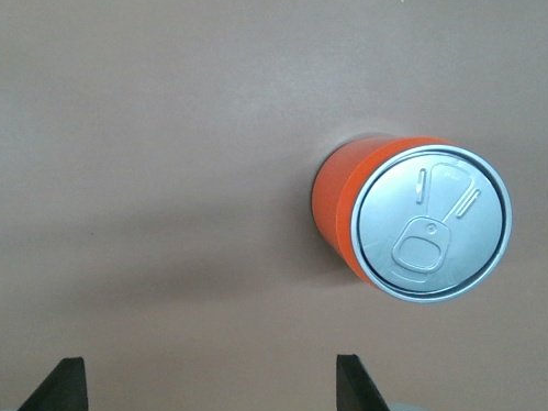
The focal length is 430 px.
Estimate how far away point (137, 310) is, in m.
0.68
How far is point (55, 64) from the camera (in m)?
0.62
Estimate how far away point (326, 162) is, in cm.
61.7
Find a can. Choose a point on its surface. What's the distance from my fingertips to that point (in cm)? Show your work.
Where the fingertips would meet: at (212, 362), depth ≈ 16.4 cm
Can: at (414, 210), depth ≈ 43.8 cm
Forward = object depth - fingertip depth = 43.8 - 16.4 = 27.4 cm
Right of the fingertips ≈ 19.1 cm
Down from the fingertips ≈ -5.6 cm
Total distance = √(forward² + right² + down²) = √(27.4² + 19.1² + (-5.6)²) = 33.9 cm
